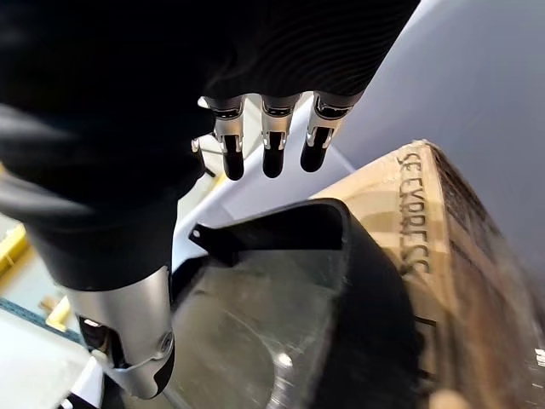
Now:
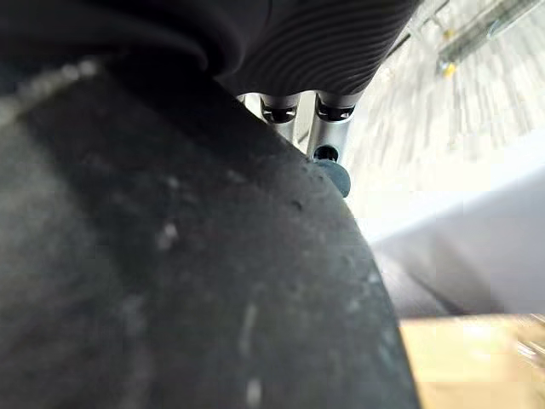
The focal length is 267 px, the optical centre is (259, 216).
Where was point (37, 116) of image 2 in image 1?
out of view
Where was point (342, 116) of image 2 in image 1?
on the gripper
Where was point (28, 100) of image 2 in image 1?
out of view
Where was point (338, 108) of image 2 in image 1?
on the gripper
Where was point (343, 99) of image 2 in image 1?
on the gripper
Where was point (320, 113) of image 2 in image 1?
on the gripper
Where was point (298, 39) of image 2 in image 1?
on the gripper
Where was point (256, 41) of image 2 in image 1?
on the gripper
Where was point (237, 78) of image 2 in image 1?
on the gripper
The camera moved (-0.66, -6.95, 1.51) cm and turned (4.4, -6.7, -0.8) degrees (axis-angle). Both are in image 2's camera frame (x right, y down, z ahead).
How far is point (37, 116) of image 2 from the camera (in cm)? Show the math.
In image 1: out of view, so can't triangulate
Depth ~ 3.9 cm
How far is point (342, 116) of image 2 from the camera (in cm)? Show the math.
In image 1: it moves with the camera, so can't triangulate
Depth ~ 11.9 cm
